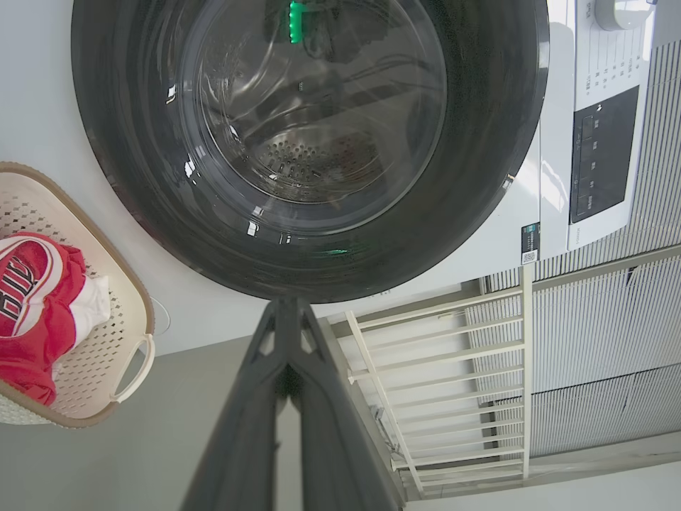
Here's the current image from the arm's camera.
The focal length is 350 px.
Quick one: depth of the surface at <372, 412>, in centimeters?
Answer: About 216.6cm from the camera.
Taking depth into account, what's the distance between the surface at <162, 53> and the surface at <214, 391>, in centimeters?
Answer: About 79.0cm, straight-line.
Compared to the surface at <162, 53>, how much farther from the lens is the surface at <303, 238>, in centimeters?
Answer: By about 13.4cm.
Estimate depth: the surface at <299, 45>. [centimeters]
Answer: That's 38.6cm.
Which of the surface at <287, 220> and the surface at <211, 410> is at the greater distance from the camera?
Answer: The surface at <211, 410>, it's more distant.
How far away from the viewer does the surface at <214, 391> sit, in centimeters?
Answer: That's 87.4cm.
